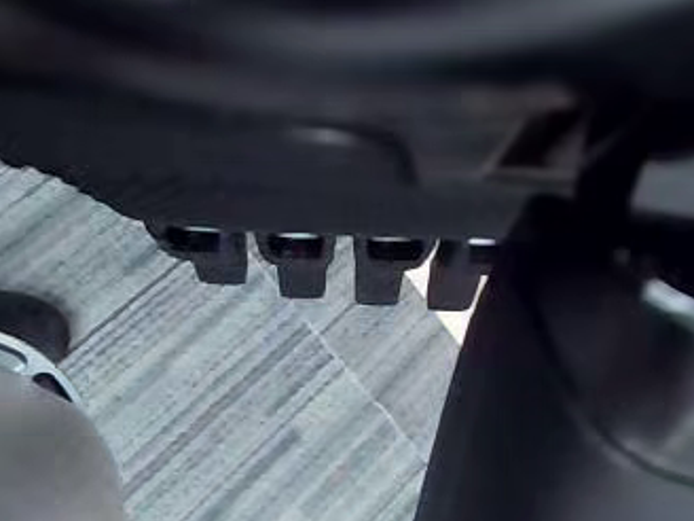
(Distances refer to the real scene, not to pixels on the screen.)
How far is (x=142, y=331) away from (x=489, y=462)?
0.546 meters

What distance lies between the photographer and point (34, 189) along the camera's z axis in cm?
54.9

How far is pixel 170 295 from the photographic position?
573 millimetres

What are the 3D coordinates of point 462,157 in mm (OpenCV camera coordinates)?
(9, -8, 51)

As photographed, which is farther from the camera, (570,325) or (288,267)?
(288,267)

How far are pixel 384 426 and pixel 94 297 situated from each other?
30.0 centimetres

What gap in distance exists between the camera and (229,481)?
1.864 feet

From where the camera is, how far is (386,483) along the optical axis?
0.620 m

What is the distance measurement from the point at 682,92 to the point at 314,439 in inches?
23.20

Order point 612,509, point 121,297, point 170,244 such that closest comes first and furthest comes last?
point 612,509, point 170,244, point 121,297

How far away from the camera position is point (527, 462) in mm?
48

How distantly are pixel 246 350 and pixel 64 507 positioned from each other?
0.460 meters

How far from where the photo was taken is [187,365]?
569mm

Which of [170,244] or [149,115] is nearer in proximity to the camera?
[149,115]

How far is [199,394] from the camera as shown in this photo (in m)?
0.570

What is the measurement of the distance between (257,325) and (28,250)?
20.1 centimetres

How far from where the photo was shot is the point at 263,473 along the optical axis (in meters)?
0.580

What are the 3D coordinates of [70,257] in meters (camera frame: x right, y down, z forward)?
(-0.235, -0.001, 0.550)

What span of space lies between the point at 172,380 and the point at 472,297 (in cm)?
49.2

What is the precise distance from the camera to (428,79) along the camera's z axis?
0.148ft

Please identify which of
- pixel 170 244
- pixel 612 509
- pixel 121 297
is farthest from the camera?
pixel 121 297

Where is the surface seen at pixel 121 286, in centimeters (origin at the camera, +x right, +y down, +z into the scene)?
(-19.7, 2.4, 56.0)
